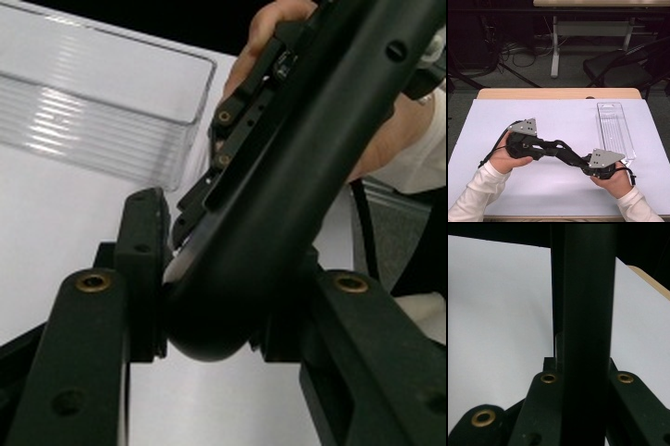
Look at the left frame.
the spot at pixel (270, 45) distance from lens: 20 centimetres
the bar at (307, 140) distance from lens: 8 centimetres
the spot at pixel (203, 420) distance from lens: 24 centimetres
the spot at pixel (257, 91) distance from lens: 20 centimetres
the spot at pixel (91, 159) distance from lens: 34 centimetres
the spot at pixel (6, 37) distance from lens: 41 centimetres
